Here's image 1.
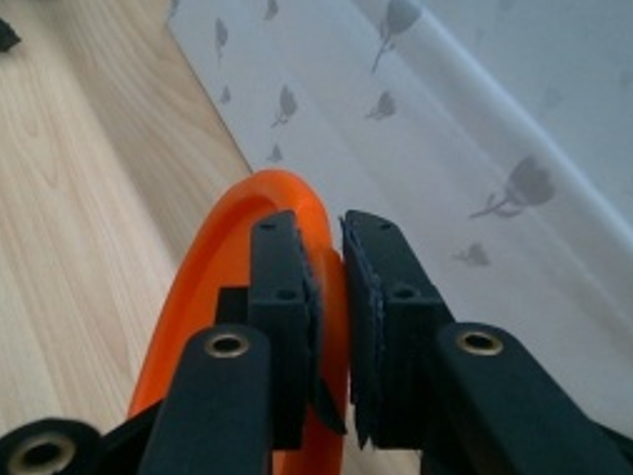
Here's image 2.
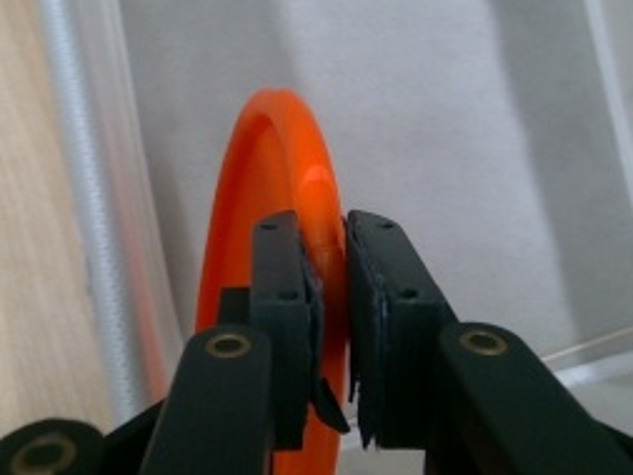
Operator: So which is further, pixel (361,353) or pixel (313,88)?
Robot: Pixel (313,88).
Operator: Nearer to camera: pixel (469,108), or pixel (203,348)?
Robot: Pixel (203,348).
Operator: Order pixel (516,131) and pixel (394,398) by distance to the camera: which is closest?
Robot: Pixel (394,398).
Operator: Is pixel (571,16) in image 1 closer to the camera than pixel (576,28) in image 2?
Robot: No.
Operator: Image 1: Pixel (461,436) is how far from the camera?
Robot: 66 mm.
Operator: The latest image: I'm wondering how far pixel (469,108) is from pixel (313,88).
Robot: 86 mm.
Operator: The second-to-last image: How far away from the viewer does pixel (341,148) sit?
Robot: 300 mm.
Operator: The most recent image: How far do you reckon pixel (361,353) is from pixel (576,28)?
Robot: 298 mm.
